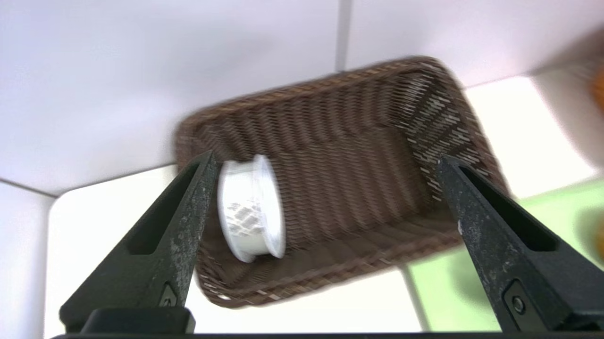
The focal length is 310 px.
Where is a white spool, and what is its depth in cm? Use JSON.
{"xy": [250, 212], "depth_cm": 27.7}
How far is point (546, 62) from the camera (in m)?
0.406
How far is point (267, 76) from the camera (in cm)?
30.3
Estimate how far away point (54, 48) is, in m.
0.221
